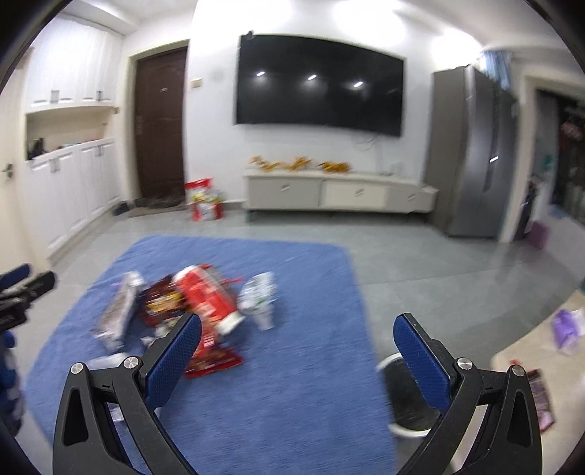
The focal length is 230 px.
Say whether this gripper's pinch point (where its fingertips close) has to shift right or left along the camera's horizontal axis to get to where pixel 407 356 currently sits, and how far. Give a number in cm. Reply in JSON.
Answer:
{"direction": "right", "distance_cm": 5.1}

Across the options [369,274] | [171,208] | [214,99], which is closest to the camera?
[369,274]

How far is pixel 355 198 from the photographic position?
187.2cm

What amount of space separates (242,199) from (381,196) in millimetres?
1284

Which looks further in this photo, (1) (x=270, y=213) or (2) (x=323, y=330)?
(1) (x=270, y=213)

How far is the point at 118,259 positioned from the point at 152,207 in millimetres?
2094

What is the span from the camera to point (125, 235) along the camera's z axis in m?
1.599

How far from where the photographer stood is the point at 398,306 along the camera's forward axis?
1.044 metres

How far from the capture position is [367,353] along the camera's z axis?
0.290 meters

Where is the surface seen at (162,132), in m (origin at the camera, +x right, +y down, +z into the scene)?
(-1.618, -1.408, 2.091)

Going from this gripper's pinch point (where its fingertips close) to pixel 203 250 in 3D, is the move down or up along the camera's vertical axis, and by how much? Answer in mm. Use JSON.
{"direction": "up", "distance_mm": 35}

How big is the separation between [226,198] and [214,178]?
0.770 ft

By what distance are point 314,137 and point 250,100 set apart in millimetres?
659

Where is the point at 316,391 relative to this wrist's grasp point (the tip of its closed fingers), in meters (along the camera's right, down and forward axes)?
(0.022, 0.140, 0.112)

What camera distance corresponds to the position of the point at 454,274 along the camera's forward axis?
1295 millimetres

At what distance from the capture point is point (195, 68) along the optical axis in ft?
4.487

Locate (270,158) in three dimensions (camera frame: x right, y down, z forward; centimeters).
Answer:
(-24.1, -81.2, 189.2)

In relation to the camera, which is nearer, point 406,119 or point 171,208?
point 406,119

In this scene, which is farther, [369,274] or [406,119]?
[406,119]

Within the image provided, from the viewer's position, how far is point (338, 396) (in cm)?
23.3

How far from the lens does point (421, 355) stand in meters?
0.078

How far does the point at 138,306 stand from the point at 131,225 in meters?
2.076

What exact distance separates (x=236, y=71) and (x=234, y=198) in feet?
3.909

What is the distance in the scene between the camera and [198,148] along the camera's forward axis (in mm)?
1763

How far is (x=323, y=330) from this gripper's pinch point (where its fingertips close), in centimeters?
22.4

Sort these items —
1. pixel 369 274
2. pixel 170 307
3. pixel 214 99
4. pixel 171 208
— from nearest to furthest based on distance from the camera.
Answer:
pixel 170 307
pixel 369 274
pixel 214 99
pixel 171 208

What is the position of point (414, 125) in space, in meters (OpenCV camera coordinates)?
(1.206, -1.270, 1.835)
